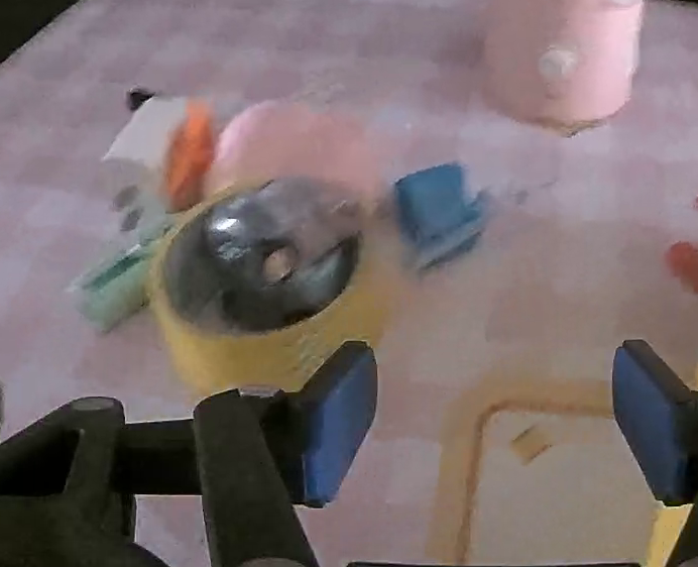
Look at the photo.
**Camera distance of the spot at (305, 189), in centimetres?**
Roughly 28 centimetres from the viewpoint.

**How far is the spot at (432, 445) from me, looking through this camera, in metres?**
Depth: 0.27 metres.

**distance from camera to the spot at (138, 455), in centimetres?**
Its depth is about 9 centimetres.

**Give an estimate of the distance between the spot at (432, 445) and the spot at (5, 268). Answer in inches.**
Estimated: 9 inches.

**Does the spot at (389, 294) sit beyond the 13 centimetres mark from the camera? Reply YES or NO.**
YES.

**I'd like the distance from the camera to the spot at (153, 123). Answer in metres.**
The depth is 0.34 metres.

